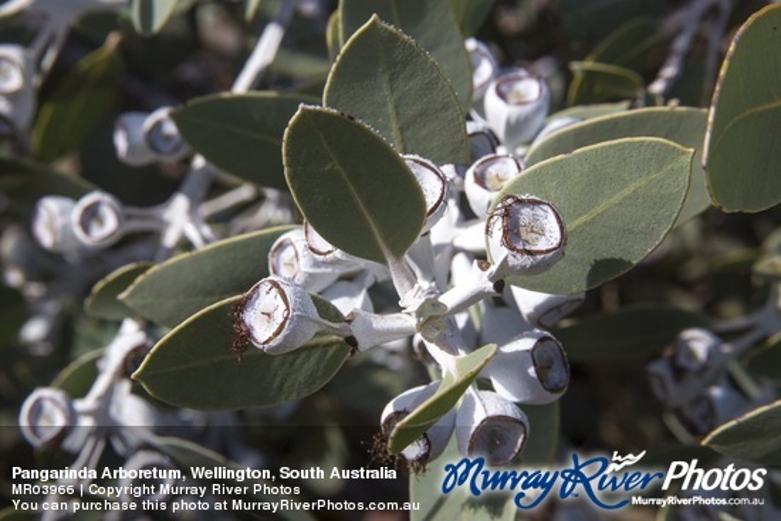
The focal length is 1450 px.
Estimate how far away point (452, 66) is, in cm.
25.0
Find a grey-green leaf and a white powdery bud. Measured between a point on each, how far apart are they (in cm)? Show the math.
Grey-green leaf: at (227, 376), depth ≈ 22.5 cm
White powdery bud: at (280, 317), depth ≈ 20.6 cm
Gap across the image ≈ 1.4 cm
Depth gap = 22.5 - 20.6 = 1.9 cm
Distance = √(gap across the image² + depth gap²) = √(1.4² + 1.9²) = 2.4 cm
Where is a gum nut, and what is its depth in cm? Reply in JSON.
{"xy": [524, 234], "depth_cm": 20.7}
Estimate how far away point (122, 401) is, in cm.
28.3
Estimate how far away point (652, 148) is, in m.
0.211
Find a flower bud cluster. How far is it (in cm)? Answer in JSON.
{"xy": [443, 284], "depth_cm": 23.3}
